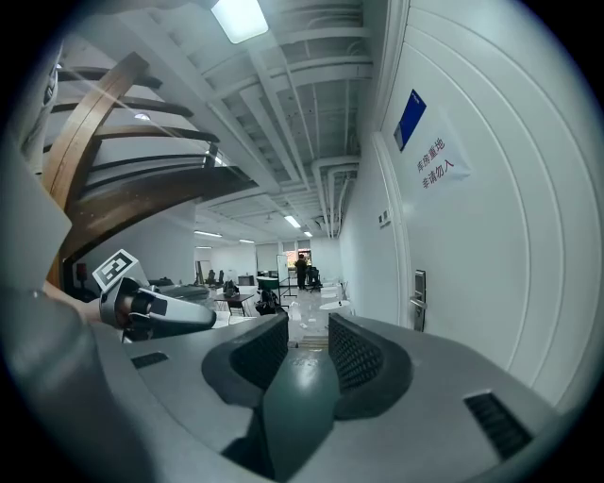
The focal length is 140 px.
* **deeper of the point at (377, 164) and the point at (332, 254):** point at (332, 254)
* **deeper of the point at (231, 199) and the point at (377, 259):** point at (231, 199)
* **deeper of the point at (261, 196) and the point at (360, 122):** point at (261, 196)
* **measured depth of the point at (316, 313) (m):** 3.54
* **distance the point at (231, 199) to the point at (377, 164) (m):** 2.23
